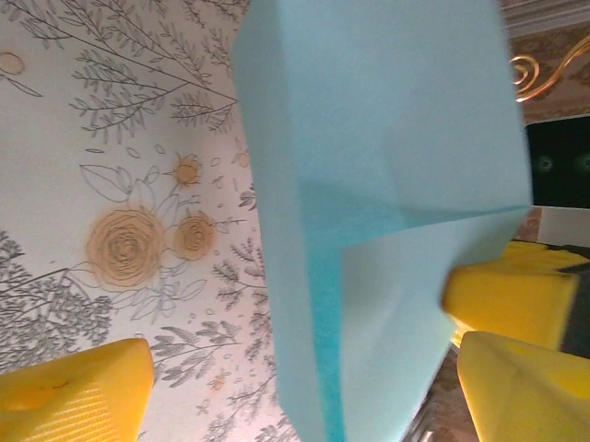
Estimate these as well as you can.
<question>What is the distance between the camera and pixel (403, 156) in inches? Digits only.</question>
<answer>4.4</answer>
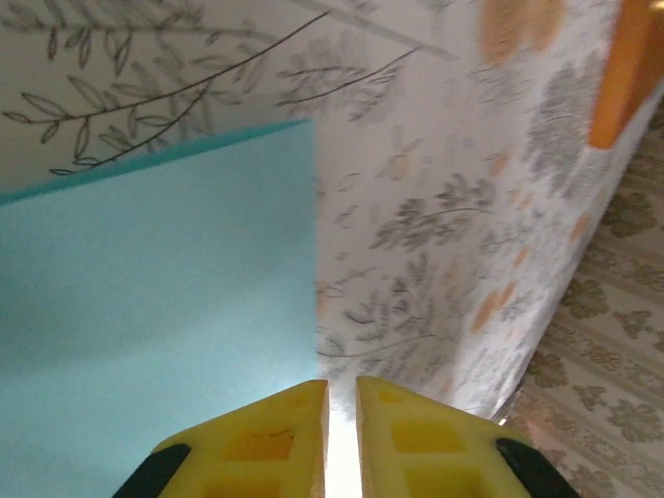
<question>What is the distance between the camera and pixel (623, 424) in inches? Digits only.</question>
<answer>24.4</answer>
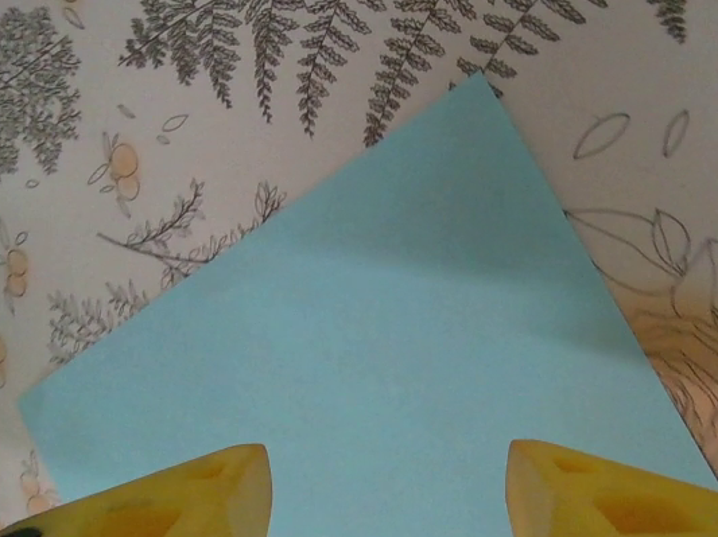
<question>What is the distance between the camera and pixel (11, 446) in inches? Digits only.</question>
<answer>7.9</answer>
